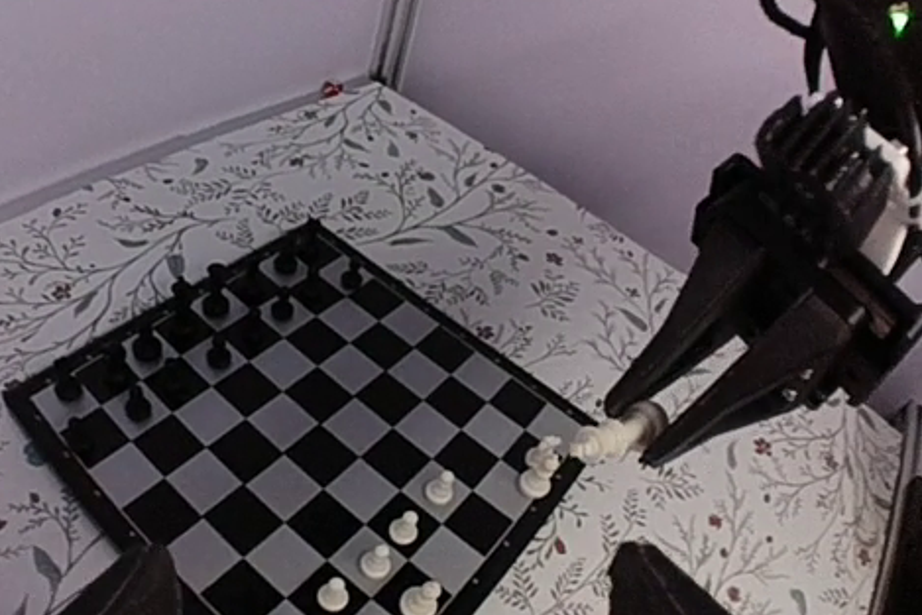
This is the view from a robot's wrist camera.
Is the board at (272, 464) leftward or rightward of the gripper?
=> left
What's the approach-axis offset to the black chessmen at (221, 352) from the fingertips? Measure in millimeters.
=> 281
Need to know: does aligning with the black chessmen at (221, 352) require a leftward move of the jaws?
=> Yes.
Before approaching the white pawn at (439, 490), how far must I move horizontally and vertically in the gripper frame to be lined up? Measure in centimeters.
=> 2.6 to the right, then 20.1 down
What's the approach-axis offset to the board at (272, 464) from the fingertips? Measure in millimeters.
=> 215
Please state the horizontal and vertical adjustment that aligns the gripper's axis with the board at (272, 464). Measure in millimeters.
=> 70 to the left, then 185 down
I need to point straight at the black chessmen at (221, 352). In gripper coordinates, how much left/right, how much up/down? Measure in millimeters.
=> 110 to the left, then 153 down
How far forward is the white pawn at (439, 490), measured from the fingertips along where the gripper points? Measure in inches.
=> 8.3
